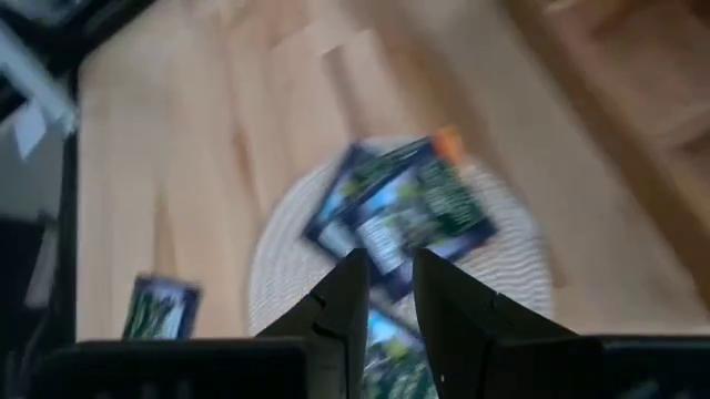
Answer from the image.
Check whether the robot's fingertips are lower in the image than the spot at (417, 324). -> No
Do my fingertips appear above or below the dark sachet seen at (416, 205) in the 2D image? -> Below
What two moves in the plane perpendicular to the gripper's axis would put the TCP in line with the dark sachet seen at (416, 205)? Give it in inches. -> Right: 0.9 in and down: 0.8 in
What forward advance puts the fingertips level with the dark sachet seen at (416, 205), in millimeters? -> About 97 mm
